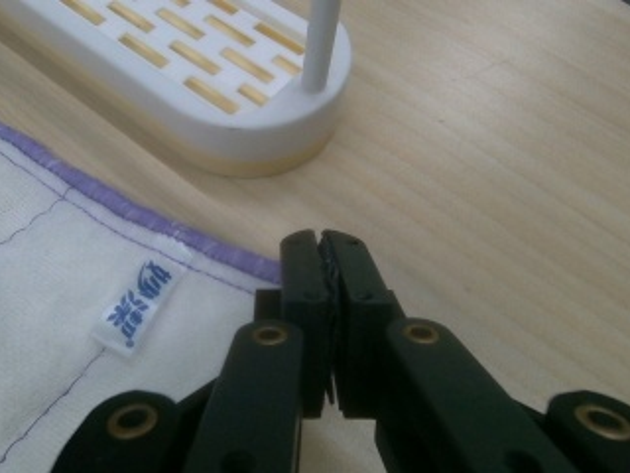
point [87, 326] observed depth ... 11 cm
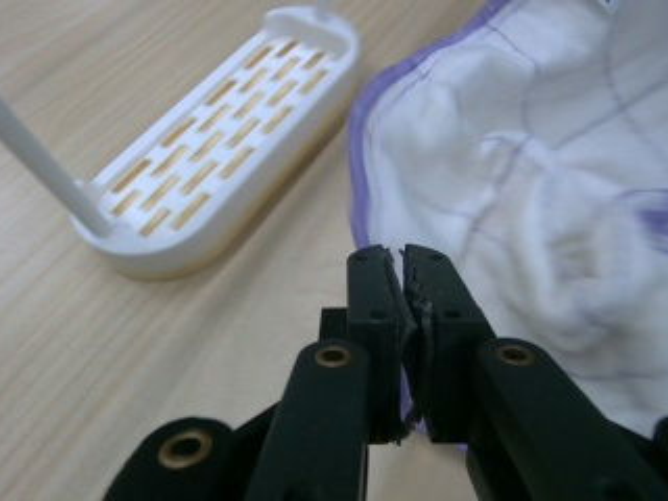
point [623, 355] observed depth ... 15 cm
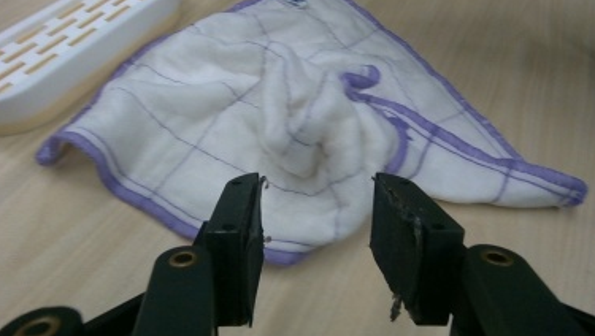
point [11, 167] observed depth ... 18 cm
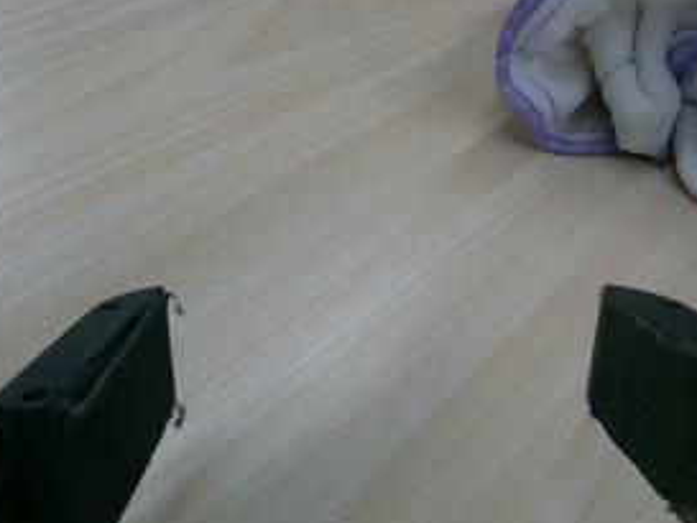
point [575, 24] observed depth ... 17 cm
